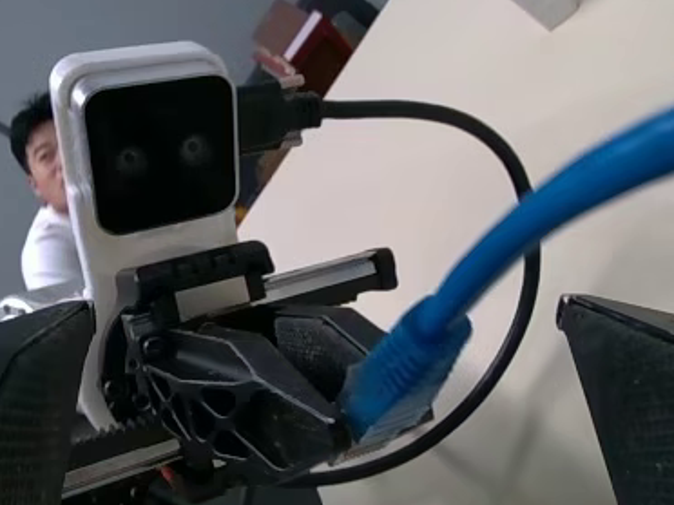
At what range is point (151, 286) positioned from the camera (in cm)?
17.9

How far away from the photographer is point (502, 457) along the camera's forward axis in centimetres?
26.8

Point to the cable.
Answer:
[627, 158]

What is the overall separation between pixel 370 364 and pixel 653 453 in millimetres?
36

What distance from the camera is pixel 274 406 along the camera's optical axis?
0.13 m

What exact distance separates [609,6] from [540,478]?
0.793 feet

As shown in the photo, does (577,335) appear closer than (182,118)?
Yes

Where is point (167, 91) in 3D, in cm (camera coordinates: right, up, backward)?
(-4.1, 3.9, -17.0)

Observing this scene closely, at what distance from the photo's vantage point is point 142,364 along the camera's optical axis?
0.568 feet

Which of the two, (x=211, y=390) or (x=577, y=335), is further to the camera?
(x=211, y=390)

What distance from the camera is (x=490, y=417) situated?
283mm

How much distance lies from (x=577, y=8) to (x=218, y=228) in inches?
11.25

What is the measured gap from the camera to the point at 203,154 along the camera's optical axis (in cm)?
18.1

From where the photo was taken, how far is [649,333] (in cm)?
8.5

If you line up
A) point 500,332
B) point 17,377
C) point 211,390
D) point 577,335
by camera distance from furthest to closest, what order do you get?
point 500,332 > point 211,390 > point 577,335 > point 17,377

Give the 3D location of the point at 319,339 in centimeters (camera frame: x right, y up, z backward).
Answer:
(-0.4, -2.0, -16.5)

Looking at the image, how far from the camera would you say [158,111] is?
0.560 ft

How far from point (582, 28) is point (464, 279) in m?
0.33
